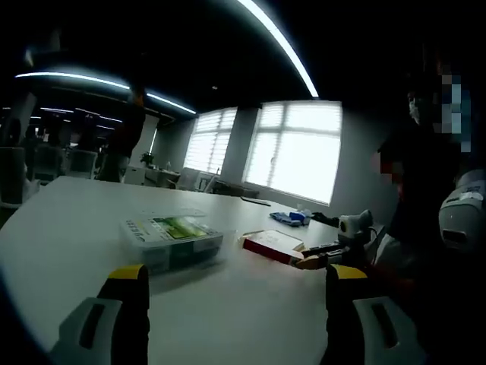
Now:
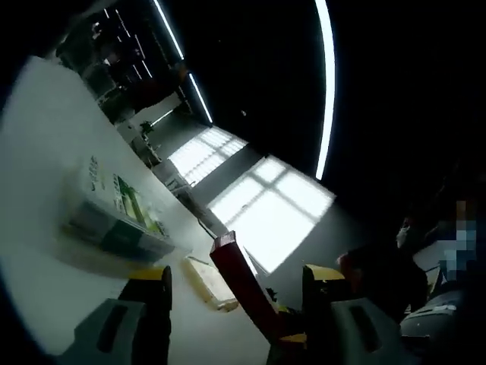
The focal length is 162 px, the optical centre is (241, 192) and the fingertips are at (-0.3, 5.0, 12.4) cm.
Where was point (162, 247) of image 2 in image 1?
[214, 241]
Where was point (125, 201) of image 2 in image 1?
[168, 230]
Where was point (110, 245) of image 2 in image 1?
[176, 264]
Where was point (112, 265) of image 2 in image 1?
[186, 275]
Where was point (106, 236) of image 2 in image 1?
[170, 260]
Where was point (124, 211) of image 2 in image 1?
[171, 237]
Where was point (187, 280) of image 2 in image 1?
[249, 253]
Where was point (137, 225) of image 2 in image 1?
[186, 239]
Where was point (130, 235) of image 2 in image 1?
[185, 249]
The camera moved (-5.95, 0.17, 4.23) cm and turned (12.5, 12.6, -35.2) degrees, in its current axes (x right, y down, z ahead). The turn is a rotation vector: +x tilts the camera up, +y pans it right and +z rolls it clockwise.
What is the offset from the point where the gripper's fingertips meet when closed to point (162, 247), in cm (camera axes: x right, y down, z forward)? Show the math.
Match in image 1: (214, 241)
Lens distortion: too large to triangulate
Depth by eye ≈ 22.5 cm
Right of the camera ≈ -12.5 cm
Down from the camera ≈ 8.7 cm
Offset = (right, down, depth) - fingertips = (-12.5, 8.7, 22.5) - (-0.3, 5.0, 12.4) = (-12.2, 3.7, 10.1) cm
Is that point where the fingertips would close? no
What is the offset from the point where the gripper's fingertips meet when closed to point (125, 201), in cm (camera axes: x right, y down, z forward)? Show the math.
Match in image 1: (168, 230)
Lens distortion: too large to triangulate
Depth by eye ≈ 19.2 cm
Right of the camera ≈ -16.9 cm
Down from the camera ≈ 1.2 cm
Offset = (right, down, depth) - fingertips = (-16.9, 1.2, 19.2) - (-0.3, 5.0, 12.4) = (-16.6, -3.8, 6.8) cm
Is that point where the fingertips would close? no
